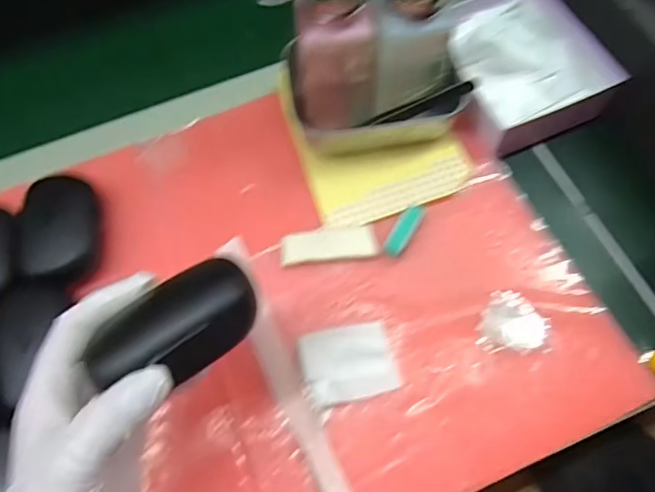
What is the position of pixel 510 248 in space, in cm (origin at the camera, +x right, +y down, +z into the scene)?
(13.6, 0.2, 35.4)

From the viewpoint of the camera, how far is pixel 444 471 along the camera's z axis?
0.300 metres

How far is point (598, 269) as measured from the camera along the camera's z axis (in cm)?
36.3

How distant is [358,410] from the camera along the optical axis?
31.4 cm

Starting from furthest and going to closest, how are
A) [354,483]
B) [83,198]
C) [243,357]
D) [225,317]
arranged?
1. [83,198]
2. [243,357]
3. [354,483]
4. [225,317]

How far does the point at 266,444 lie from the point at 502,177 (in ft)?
0.864

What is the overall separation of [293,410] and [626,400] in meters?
0.220

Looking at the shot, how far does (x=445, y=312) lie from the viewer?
340 millimetres

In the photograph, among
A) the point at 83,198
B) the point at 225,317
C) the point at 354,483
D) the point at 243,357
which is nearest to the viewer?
the point at 225,317

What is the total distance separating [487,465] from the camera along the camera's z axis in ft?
0.989

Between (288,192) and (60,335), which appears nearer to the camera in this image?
(60,335)

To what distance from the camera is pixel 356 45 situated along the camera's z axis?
31.9cm

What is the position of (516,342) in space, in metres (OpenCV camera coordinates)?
(0.128, 0.065, 0.321)

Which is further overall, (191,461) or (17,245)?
(17,245)

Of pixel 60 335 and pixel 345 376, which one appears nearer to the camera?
pixel 60 335

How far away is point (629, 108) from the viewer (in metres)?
0.378

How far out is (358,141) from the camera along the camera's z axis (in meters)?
0.373

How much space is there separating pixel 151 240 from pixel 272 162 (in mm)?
116

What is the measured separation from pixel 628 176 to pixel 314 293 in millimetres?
283

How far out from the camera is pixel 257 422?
31.7 centimetres

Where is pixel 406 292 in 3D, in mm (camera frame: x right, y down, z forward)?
(58, 34, 348)

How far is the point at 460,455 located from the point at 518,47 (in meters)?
0.309

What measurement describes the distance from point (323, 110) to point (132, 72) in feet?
1.647
